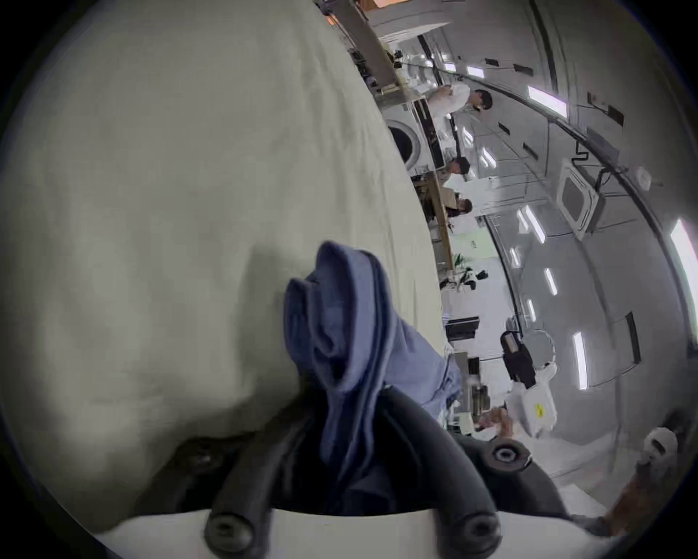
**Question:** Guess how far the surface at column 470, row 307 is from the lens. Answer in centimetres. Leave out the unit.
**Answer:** 498.3

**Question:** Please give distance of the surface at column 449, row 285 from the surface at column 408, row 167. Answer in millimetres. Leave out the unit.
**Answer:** 3488

